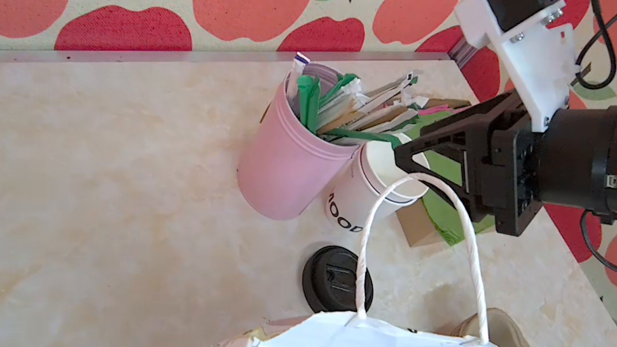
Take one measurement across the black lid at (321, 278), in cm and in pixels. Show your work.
Actual size ~ 6.5 cm
Endpoints: (302, 278), (355, 278)
Size in pixels = 355 - 302 = 53 px
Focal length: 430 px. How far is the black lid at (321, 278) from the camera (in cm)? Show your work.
Distance = focal length * actual size / size in pixels = 430 * 6.5 / 53 = 52.7 cm
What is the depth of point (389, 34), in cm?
82.1
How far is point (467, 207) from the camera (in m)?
0.296
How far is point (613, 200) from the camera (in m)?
0.241
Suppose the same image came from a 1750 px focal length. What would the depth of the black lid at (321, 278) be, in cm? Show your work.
Distance = focal length * actual size / size in pixels = 1750 * 6.5 / 53 = 214.6 cm
